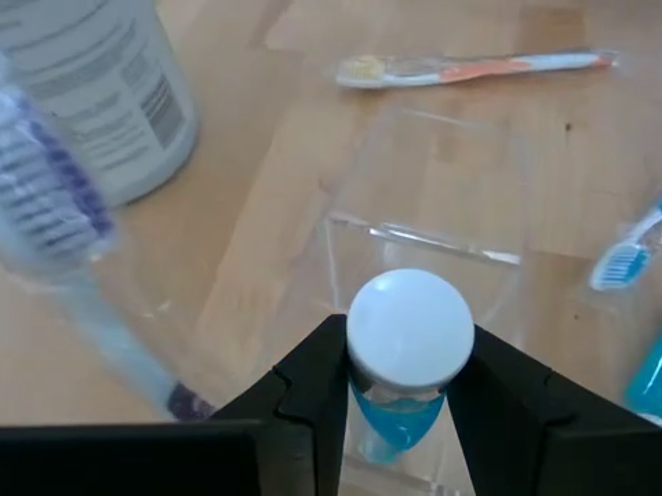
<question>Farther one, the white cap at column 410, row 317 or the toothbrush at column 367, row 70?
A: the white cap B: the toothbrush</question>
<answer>B: the toothbrush</answer>
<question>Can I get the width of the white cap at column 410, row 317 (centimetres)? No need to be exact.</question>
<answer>2 centimetres</answer>
